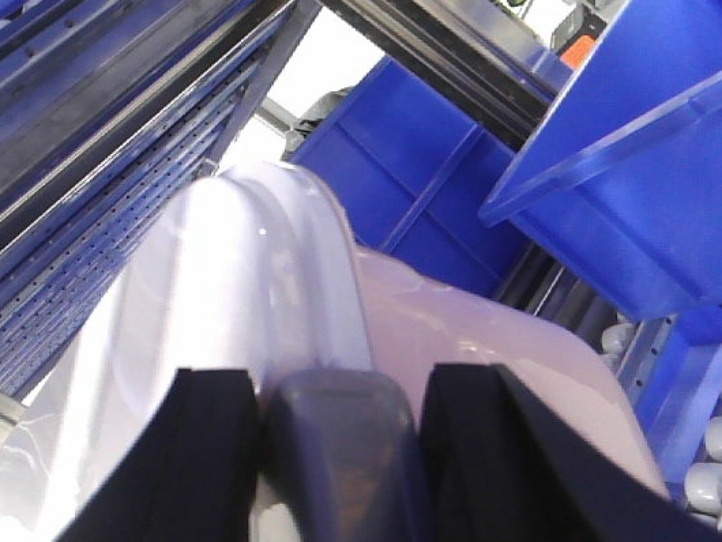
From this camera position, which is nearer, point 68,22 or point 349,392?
point 349,392

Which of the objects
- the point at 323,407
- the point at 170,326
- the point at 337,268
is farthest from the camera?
the point at 170,326

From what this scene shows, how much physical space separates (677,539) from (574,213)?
495 mm

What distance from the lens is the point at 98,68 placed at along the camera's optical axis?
517 mm

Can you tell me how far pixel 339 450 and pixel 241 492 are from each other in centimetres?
1.5

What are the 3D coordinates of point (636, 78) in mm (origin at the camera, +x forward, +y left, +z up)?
(691, -280, 197)

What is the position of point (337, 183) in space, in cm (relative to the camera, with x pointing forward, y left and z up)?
(80.5, 2.9, 10.6)

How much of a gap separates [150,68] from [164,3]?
0.187 feet

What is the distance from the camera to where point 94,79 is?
52.2 cm

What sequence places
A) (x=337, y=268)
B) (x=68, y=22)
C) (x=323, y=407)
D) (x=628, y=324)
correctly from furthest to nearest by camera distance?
(x=628, y=324), (x=68, y=22), (x=337, y=268), (x=323, y=407)

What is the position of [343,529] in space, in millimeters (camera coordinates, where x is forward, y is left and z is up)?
(90, 2, -33)

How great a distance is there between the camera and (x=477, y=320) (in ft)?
0.58

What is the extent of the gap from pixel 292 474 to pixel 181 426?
0.02 metres

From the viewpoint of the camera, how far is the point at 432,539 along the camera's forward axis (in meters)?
0.10

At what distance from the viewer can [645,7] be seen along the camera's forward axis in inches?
29.64

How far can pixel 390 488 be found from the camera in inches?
3.81

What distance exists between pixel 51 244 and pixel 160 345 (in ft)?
3.28

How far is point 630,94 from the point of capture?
2.195 ft

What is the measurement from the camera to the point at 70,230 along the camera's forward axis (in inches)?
42.39

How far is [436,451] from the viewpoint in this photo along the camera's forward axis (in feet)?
0.33

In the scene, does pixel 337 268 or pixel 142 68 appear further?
pixel 142 68

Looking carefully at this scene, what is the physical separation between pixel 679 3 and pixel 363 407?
2.673ft
